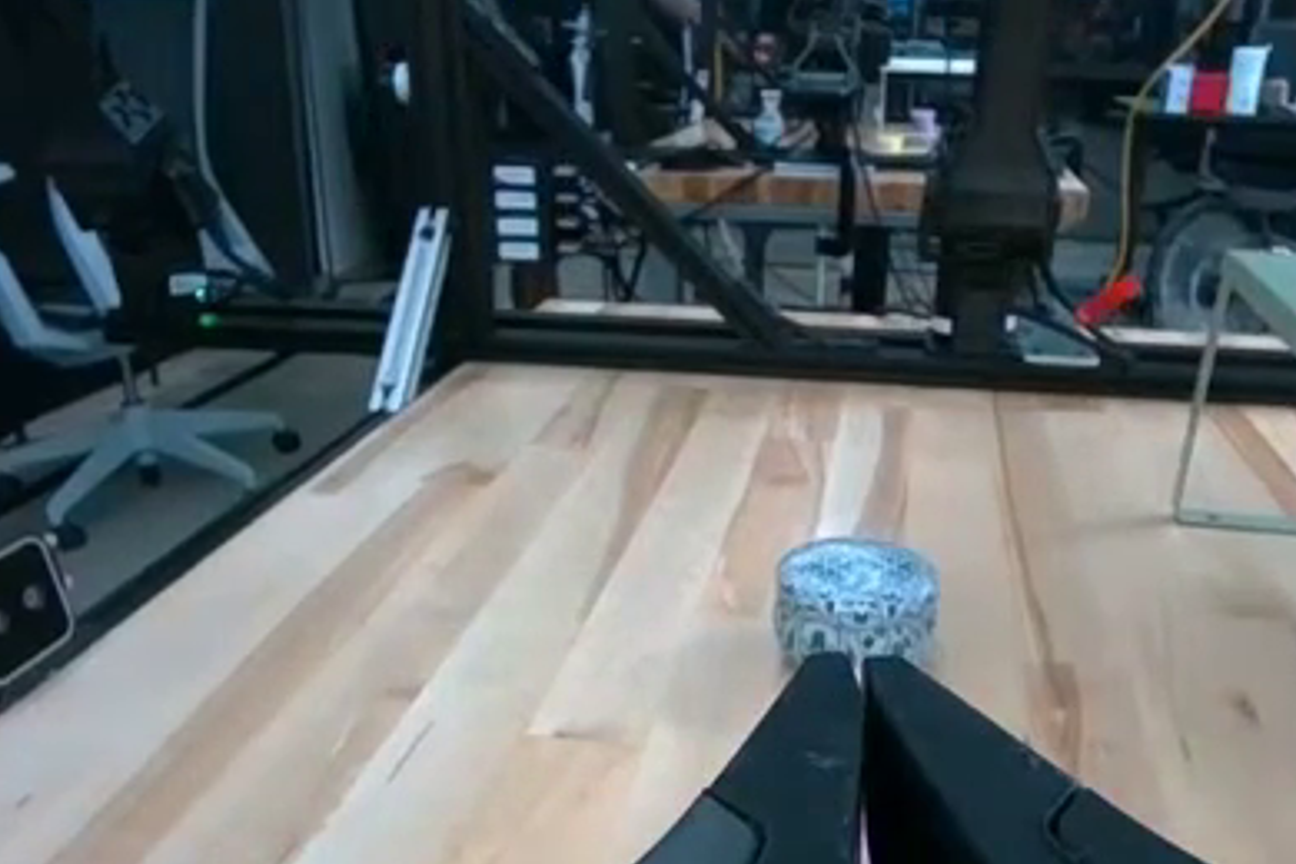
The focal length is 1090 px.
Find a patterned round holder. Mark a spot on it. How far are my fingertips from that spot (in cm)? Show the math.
Where the fingertips would meet: at (882, 715), depth ≈ 10.9 cm
Patterned round holder: at (859, 589), depth ≈ 39.1 cm
Forward = object depth - fingertip depth = 39.1 - 10.9 = 28.2 cm
Right of the fingertips ≈ 1.9 cm
Down from the fingertips ≈ 0.3 cm
Straight-line distance = √(forward² + right² + down²) = √(28.2² + 1.9² + 0.3²) = 28.3 cm
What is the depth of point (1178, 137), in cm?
355.8
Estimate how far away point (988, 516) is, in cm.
54.7
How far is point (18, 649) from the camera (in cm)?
38.2
